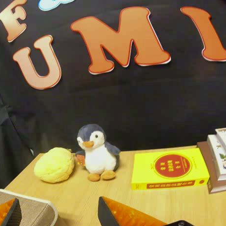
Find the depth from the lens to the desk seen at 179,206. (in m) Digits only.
0.37

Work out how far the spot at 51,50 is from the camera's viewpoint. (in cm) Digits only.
73

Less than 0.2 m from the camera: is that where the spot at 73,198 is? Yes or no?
No

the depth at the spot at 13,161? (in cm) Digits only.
91

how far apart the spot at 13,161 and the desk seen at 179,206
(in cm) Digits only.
106

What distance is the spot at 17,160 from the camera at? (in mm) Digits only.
937

